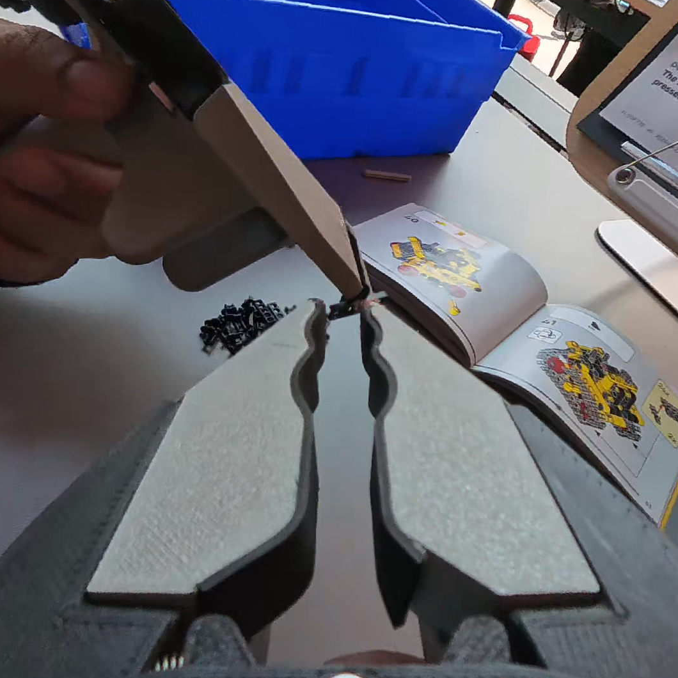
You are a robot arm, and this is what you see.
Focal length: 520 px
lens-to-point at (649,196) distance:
32.5 centimeters
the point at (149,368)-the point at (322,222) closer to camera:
the point at (322,222)
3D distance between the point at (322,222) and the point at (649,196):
27.6 centimeters
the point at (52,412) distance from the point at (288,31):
23.2 centimeters
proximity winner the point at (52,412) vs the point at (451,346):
the point at (52,412)
